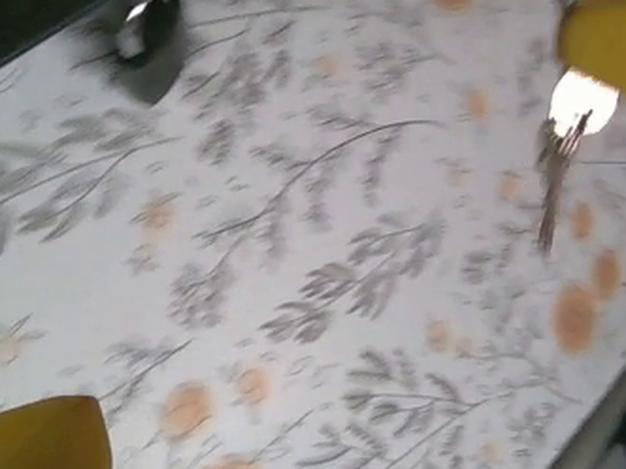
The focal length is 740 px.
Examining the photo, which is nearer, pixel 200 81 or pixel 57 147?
pixel 57 147

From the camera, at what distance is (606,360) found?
1.386ft

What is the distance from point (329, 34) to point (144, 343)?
0.146 metres

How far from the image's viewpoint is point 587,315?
41.4 cm

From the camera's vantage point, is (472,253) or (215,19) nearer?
(215,19)

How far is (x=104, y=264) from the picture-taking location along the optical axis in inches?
10.14

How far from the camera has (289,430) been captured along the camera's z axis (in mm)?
299

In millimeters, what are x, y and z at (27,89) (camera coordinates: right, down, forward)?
(-92, -47, 243)

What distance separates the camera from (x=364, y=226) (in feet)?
1.054

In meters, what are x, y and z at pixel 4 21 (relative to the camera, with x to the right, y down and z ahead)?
(-0.069, -0.048, 0.167)

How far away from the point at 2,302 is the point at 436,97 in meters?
0.208

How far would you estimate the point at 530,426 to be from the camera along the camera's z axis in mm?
382

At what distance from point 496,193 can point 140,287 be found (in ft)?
0.626

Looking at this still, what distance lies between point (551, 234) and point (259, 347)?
0.189m

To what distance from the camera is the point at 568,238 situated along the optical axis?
40.5cm

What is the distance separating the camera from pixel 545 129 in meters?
0.394

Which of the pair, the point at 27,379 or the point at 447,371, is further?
the point at 447,371
